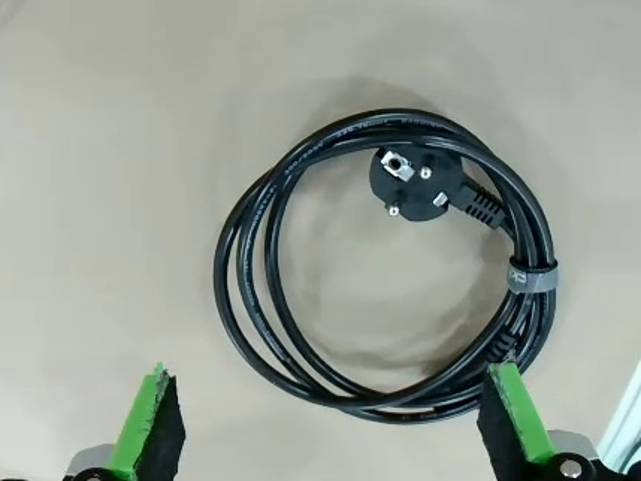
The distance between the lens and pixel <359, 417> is 27.1 centimetres.
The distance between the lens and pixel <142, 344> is 28.5 centimetres.
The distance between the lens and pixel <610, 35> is 21.5 centimetres.
